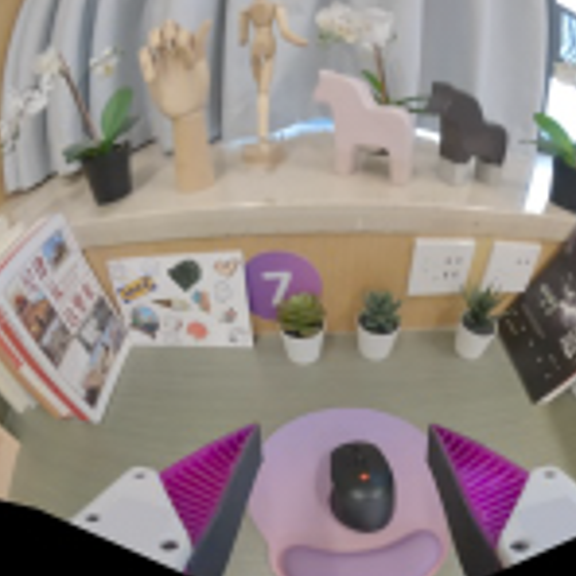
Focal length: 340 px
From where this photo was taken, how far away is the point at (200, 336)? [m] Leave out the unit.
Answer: 0.508
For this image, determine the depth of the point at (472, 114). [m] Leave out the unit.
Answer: 0.376
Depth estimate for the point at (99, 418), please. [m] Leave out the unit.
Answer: 0.405
